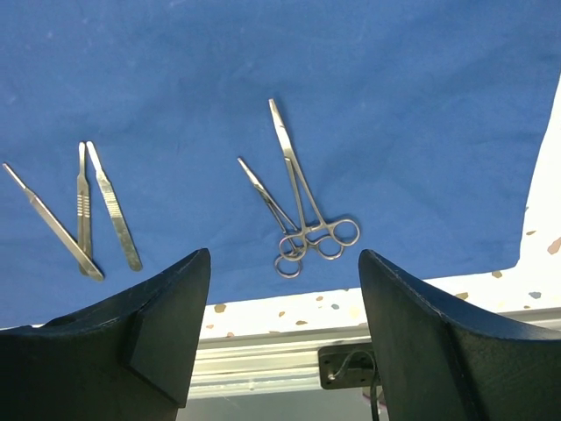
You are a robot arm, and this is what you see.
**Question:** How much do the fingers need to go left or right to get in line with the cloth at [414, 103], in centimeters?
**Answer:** Around 8.9 cm to the right.

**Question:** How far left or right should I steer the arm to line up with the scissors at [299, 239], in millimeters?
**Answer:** From here, 11 mm to the right.

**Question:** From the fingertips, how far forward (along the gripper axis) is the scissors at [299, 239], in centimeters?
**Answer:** The scissors at [299, 239] is 9.4 cm ahead.

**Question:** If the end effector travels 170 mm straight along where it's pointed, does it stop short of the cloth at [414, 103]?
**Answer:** No.

